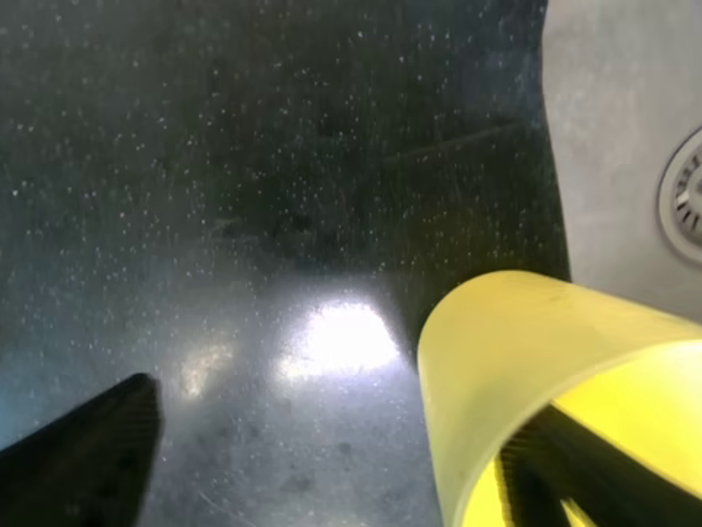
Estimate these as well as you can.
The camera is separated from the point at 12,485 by 58 millimetres.
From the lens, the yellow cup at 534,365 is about 98 millimetres away.
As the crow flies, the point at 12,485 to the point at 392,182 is 132 millimetres.
